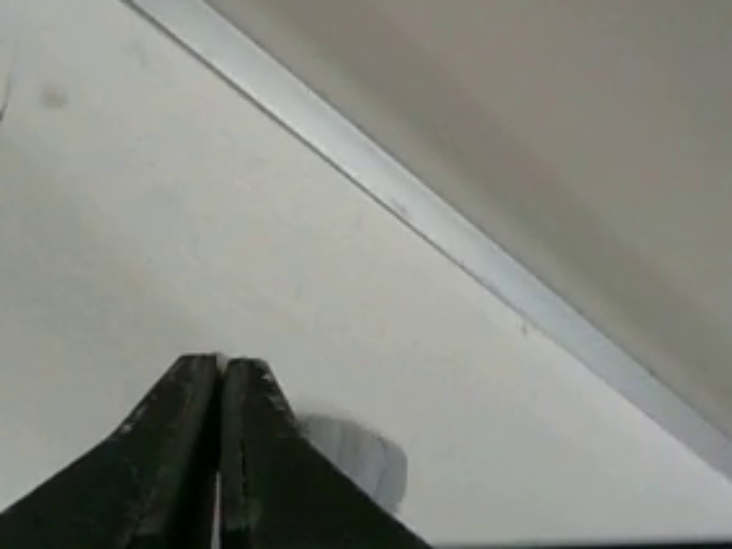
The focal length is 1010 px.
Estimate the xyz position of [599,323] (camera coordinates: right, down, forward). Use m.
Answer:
(0.100, 0.021, 0.453)

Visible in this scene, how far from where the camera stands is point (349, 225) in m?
0.375

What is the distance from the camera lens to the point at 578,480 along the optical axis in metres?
0.428

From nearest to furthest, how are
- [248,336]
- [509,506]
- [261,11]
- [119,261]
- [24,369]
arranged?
[24,369] < [119,261] < [248,336] < [261,11] < [509,506]

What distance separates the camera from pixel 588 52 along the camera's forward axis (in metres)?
0.334

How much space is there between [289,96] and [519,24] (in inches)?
3.43

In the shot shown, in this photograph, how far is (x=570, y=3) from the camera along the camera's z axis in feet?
1.047

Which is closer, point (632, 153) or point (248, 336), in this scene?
point (248, 336)

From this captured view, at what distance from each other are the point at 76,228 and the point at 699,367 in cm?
29.8

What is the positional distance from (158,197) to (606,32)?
151mm

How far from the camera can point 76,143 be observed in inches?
12.13

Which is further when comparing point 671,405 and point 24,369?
point 671,405

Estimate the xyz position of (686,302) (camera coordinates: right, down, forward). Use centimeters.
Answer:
(13.2, 1.2, 43.5)

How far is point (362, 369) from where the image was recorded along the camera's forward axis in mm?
365

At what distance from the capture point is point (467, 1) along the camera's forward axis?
0.331m

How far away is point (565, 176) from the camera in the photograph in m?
0.389

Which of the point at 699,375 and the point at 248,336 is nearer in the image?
the point at 248,336

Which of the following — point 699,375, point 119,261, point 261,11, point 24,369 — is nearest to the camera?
point 24,369

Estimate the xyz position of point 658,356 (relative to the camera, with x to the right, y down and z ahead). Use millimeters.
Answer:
(130, 37, 468)

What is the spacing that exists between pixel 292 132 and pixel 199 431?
26.7 cm

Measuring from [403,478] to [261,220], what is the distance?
10.6 cm

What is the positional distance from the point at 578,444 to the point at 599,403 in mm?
24

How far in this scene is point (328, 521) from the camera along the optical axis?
3.35 inches
